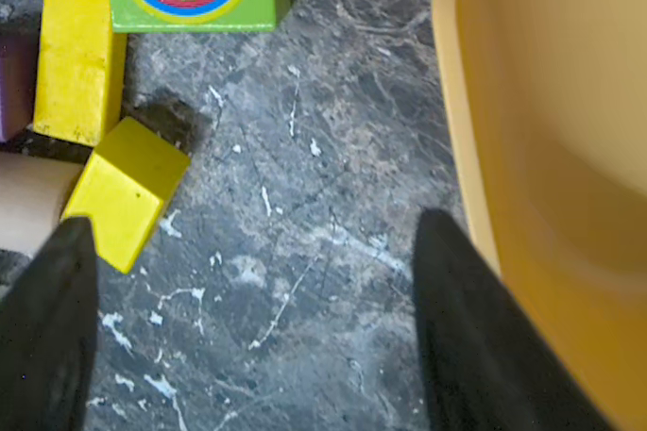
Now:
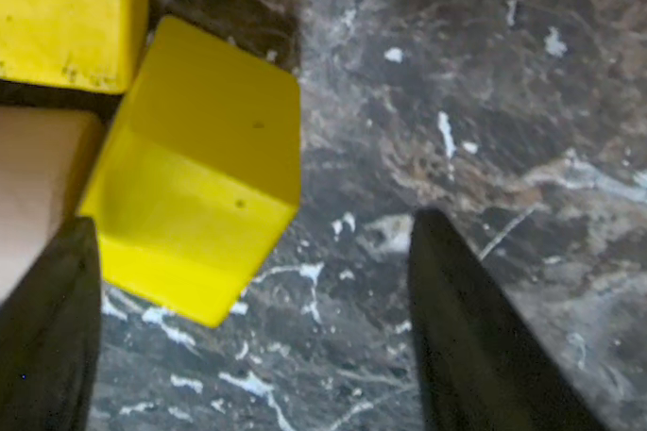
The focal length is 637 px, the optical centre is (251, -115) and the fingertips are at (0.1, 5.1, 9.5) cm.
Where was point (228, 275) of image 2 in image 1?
[131, 238]
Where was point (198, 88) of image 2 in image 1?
[133, 146]
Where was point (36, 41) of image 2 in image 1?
[64, 116]
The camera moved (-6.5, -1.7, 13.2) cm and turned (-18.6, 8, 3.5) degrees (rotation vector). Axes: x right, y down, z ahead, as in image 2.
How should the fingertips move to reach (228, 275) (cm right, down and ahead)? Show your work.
In image 1: (131, 238)
Lens distortion: small
Corrected for the turn = (131, 238) rotated by (18.6, -8, -3.5) degrees = (69, 17)
Disparity in y = 17 - 275 = -258 px
Pixels from centre = 17 - (-115) = 132 px
Depth = (focal length * move down - pixels from centre * move ahead) / disparity = (637 * (-1.7) - 132 * 13.2) / (-258) = (-1082.9 - 1742.4) / (-258) = -2825.3 / (-258) = 11.0 cm
Right of the camera ~ -0.4 cm
Down from the camera ~ 6.3 cm
From the fingertips = (right, down, depth) - fingertips = (-0.4, 6.3, 11.0) - (0.1, 5.1, 9.5) = (-0.5, 1.2, 1.5) cm
Between the fingers? maybe
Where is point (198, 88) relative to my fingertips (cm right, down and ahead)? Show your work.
In image 1: (133, 146)
Lens distortion: small, but non-square pixels can throw off triangulation
Depth ~ 10.9 cm
Right of the camera ~ -0.9 cm
Down from the camera ~ 3.2 cm
From the fingertips = (right, down, depth) - fingertips = (-0.9, 3.2, 10.9) - (0.1, 5.1, 9.5) = (-1.0, -1.9, 1.4) cm
Between the fingers? no
